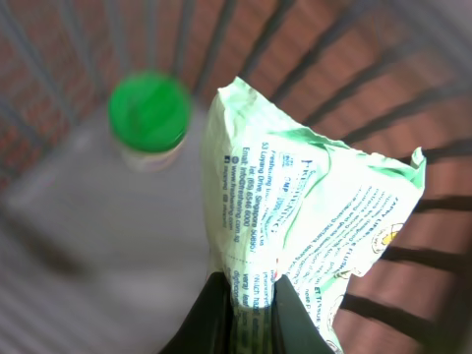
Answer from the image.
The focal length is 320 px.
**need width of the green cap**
6.1 centimeters.

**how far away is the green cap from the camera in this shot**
25.0 centimeters.

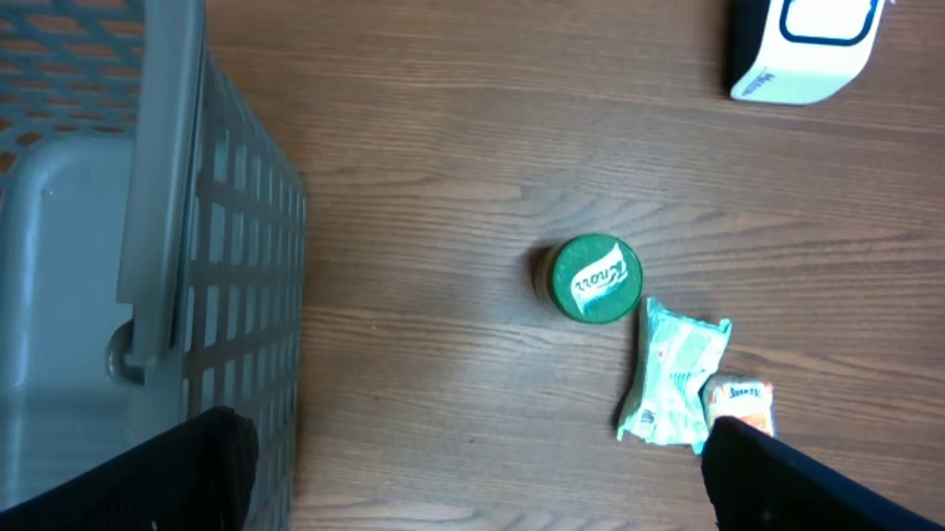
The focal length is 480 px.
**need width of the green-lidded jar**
6.7 centimeters.

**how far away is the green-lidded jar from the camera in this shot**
33.5 centimeters.

